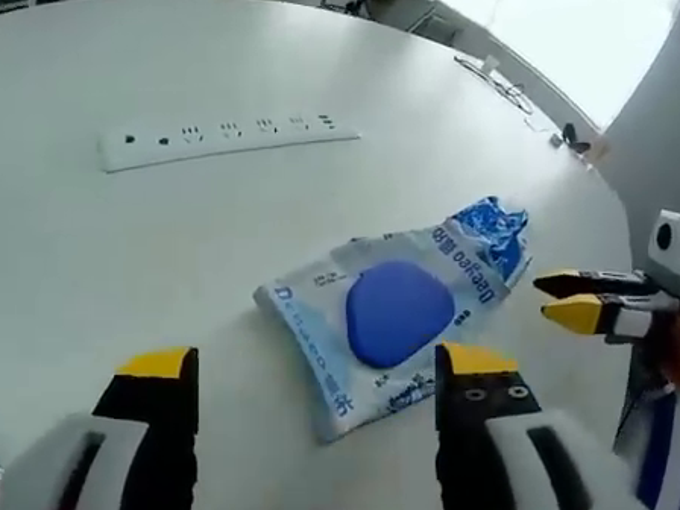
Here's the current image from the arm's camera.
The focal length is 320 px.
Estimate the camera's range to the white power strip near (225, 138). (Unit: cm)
28.1
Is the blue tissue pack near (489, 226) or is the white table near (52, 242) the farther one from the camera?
blue tissue pack
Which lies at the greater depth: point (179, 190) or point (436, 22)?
point (436, 22)
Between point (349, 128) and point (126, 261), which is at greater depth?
point (349, 128)
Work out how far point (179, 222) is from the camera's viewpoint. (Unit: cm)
21.6
